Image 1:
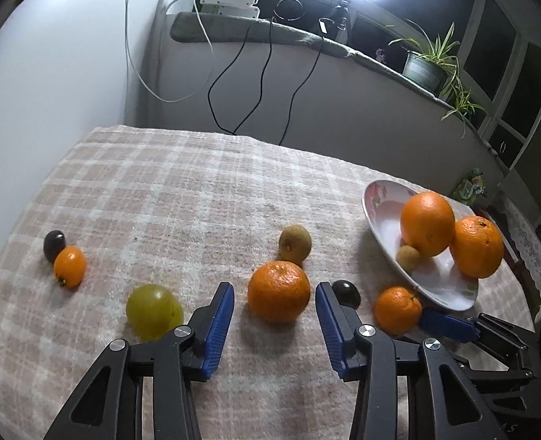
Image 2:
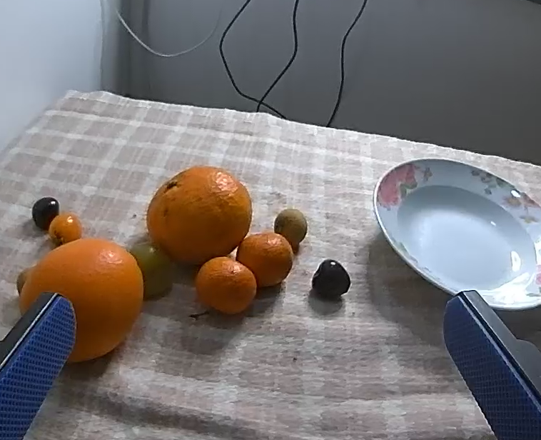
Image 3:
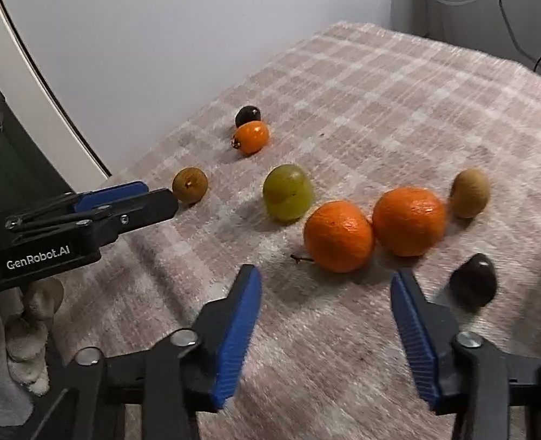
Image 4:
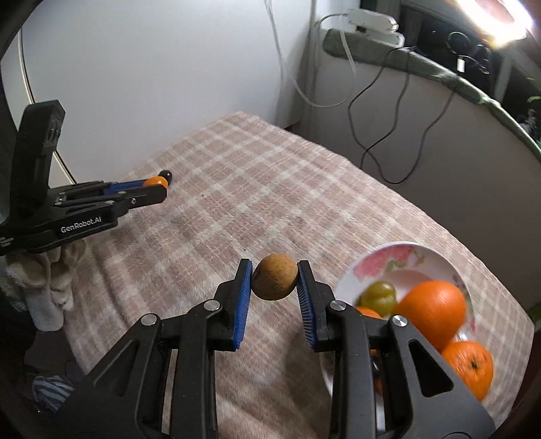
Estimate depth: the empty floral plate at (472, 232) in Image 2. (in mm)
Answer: 361 millimeters, roughly.
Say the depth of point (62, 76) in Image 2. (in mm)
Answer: Roughly 492 millimeters from the viewpoint.
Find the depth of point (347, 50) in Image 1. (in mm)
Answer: It's roughly 411 millimeters from the lens.
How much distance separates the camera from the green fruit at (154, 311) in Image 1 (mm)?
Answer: Somewhere near 97 millimeters.
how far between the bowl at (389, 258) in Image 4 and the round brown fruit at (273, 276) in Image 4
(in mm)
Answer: Roughly 129 millimeters in a straight line.
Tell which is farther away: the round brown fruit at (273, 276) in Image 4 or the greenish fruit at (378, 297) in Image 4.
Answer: Probably the greenish fruit.
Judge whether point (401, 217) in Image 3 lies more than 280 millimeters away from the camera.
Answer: no
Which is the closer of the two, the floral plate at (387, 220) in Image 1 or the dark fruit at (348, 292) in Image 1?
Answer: I'd say the dark fruit.
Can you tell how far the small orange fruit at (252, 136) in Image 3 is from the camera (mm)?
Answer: Depth: 253 millimeters.
